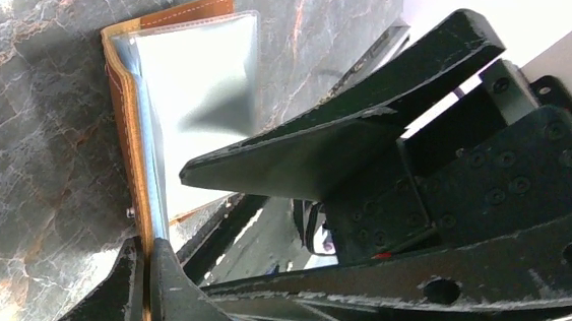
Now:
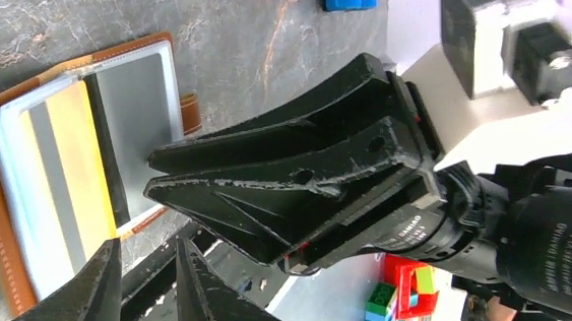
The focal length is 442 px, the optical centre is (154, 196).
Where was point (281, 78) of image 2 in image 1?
[309, 45]
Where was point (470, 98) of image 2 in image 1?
out of view
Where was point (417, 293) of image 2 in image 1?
hidden
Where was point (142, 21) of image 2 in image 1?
out of view
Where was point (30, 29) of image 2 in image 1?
out of view
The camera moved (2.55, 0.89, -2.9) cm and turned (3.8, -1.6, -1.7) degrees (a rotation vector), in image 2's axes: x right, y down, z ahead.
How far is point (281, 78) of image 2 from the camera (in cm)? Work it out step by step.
In image 1: (309, 45)
Lens distortion: small
With the camera's turn undone = (309, 45) rotated by (-3.8, 1.6, 1.7) degrees = (324, 80)
Disparity in x = 324 − 281 = 43 px
Pixels from centre = 324 − 154 = 170 px
Depth = (focal length × move right − pixels from centre × move ahead) / disparity = (442 × 2.55 − 170 × (-2.9)) / 43 = (1127.1 − (-493)) / 43 = 1620.1 / 43 = 37.7 cm
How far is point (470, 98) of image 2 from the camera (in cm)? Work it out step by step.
In image 1: out of view, so can't triangulate
Depth ≈ 17.3 cm
